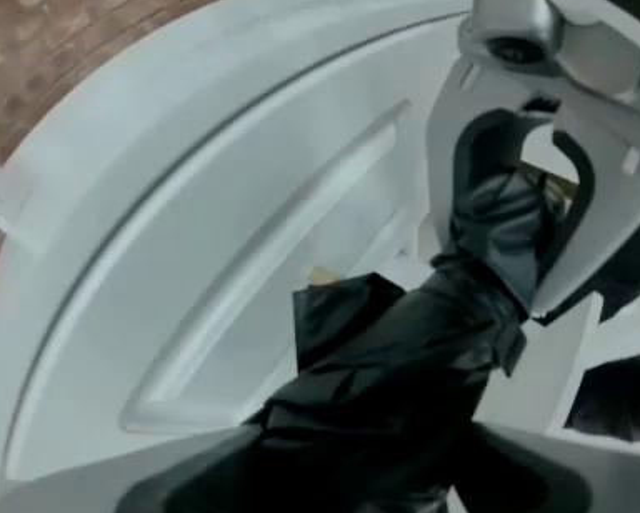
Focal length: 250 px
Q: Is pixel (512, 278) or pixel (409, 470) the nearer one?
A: pixel (409, 470)
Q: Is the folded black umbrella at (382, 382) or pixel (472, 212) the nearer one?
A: the folded black umbrella at (382, 382)
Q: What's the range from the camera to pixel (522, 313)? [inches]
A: 3.9 inches from the camera.
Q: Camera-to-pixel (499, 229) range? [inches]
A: 4.0 inches or so.
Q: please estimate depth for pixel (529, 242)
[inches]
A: Depth: 3.9 inches.
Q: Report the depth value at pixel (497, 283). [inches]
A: Somewhere near 4.1 inches.
